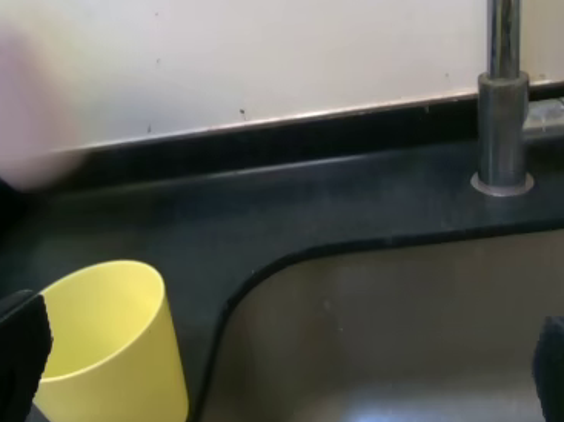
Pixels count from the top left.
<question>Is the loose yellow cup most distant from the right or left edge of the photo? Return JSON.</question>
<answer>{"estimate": "right"}</answer>
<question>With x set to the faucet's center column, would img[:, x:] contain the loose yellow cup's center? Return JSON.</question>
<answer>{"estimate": "no"}</answer>
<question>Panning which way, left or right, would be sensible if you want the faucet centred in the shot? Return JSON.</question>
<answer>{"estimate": "right"}</answer>
